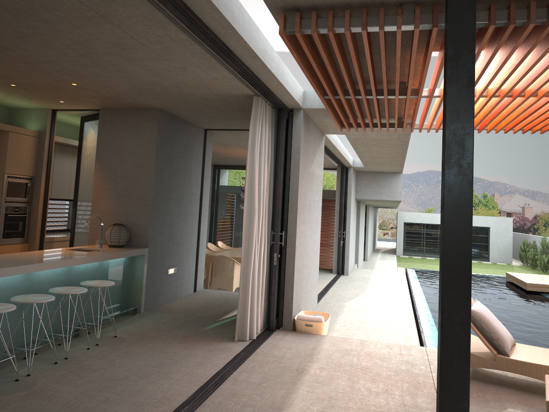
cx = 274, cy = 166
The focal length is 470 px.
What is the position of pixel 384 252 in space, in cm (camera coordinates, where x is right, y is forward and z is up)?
(739, 3193, -580)

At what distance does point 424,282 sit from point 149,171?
9.71 metres

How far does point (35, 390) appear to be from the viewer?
12.6ft

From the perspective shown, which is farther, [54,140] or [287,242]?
[54,140]

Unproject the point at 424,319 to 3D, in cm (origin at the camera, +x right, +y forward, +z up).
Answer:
(277, 872, -283)

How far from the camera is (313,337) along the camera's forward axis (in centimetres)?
598

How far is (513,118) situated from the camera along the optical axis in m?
5.53

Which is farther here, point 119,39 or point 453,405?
point 119,39

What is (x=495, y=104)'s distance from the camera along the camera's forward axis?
4890 millimetres

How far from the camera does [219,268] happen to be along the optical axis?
964 cm

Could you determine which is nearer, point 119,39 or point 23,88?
point 119,39

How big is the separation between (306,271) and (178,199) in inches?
93.4

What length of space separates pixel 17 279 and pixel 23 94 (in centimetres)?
296

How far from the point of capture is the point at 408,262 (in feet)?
84.5

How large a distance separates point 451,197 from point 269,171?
14.0 ft

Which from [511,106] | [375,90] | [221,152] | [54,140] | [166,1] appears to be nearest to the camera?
[166,1]

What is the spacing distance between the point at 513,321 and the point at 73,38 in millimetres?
8929

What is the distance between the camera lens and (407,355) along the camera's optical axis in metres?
5.40

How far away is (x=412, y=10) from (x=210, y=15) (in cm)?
142

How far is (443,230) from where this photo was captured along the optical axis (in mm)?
2114

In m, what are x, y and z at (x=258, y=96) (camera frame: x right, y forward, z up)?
(-0.19, 5.83, 0.86)

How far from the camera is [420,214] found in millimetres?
30180

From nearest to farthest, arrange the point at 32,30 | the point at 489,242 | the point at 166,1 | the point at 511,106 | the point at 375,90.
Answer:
the point at 166,1
the point at 32,30
the point at 375,90
the point at 511,106
the point at 489,242
